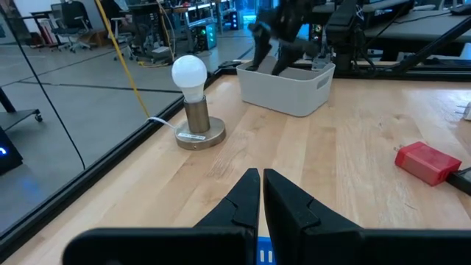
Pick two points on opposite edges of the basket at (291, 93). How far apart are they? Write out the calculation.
True size ~ 20.4 cm
Opposite edges: (239, 81), (329, 91)
Size in the image = sqrt((329 - 239)**2 + (91 - 81)**2) = 91 px
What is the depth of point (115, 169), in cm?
40.5
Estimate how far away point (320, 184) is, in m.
0.339
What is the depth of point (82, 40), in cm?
503.4
